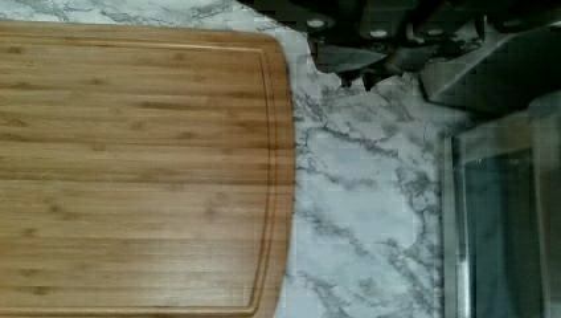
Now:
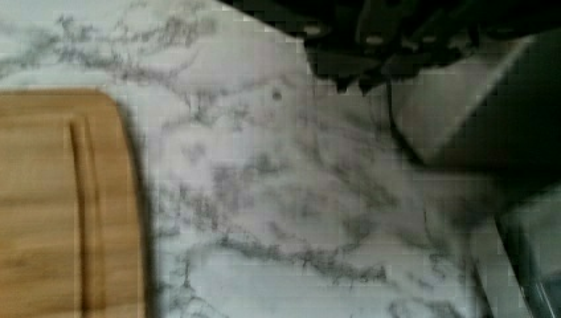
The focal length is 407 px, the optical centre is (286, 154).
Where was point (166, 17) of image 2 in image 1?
out of view
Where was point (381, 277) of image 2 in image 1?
[395, 156]
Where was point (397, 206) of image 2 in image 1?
[412, 122]
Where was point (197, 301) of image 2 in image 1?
[310, 153]
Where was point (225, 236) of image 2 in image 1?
[325, 125]
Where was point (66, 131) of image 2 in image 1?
[258, 60]
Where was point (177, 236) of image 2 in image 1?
[303, 122]
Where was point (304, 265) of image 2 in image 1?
[360, 145]
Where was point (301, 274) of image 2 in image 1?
[358, 149]
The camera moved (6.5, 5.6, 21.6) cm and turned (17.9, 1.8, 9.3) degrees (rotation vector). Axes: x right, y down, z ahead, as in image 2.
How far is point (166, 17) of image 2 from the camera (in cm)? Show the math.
Match in image 1: out of view, so can't triangulate
Depth by eye ≈ 28.2 cm
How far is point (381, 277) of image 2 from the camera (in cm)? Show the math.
Match in image 1: (395, 156)
Lens distortion: small
With the camera's turn undone = (395, 156) rotated by (-17.9, -1.8, -9.3) degrees = (395, 269)
Disparity in x = 395 − 381 = 14 px
Pixels from centre = 395 − 286 = 109 px
Depth = (focal length × move right − pixels from centre × move ahead) / disparity = (407 × 6.5 − 109 × 21.6) / 14 = (2645.5 − 2354.4) / 14 = 291.1 / 14 = 20.8 cm
